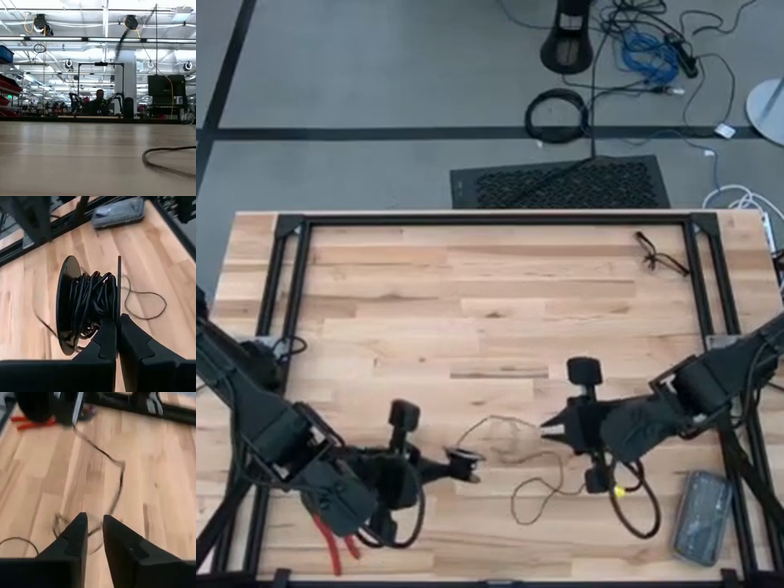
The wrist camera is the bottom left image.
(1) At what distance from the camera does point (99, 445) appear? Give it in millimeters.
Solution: 473 mm
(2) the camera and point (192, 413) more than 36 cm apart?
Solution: yes
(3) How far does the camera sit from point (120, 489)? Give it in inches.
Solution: 16.3 in
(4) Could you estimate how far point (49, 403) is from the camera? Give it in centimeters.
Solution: 13.8 cm
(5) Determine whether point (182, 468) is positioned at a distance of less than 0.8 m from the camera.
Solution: yes
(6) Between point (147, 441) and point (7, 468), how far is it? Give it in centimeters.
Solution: 38.3 cm
